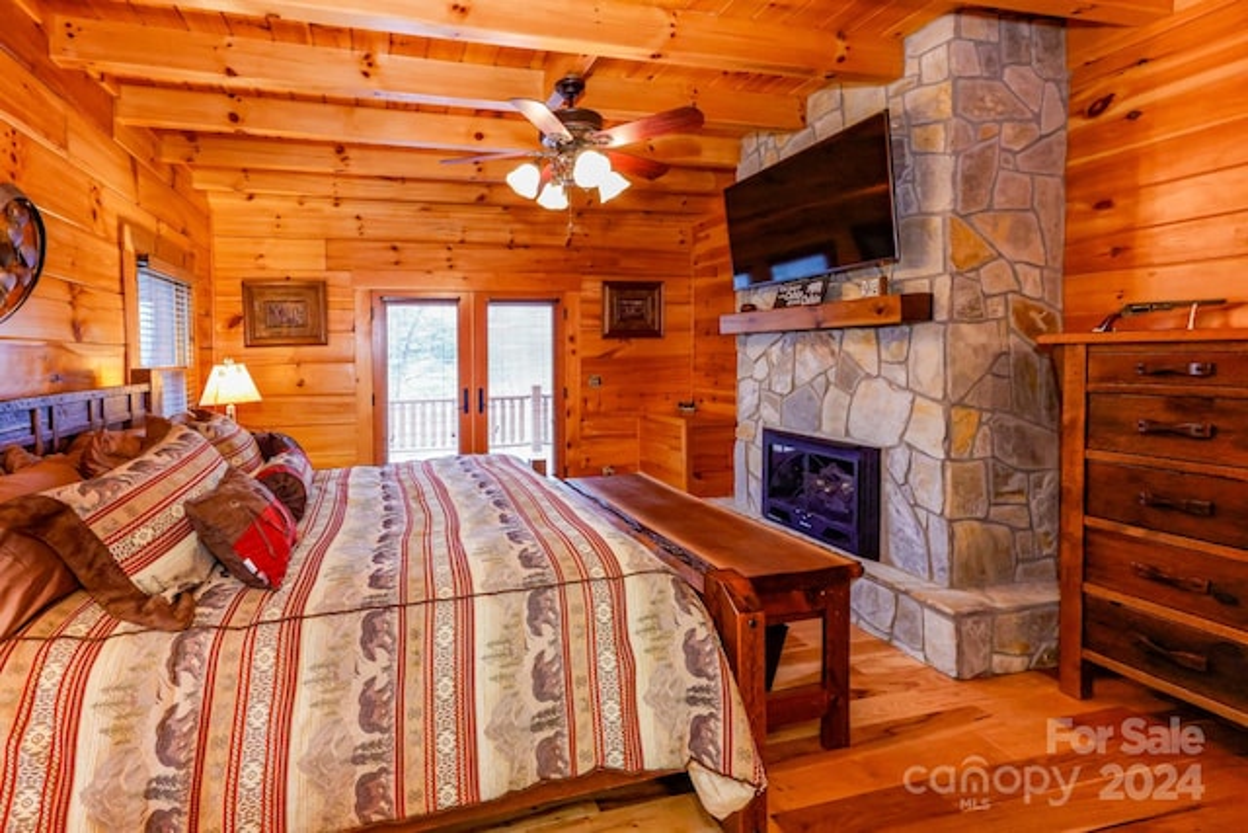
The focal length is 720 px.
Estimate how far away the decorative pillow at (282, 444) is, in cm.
355.9
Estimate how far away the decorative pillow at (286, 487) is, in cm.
260.5
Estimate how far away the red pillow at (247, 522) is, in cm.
189.8
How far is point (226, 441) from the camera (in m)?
3.03
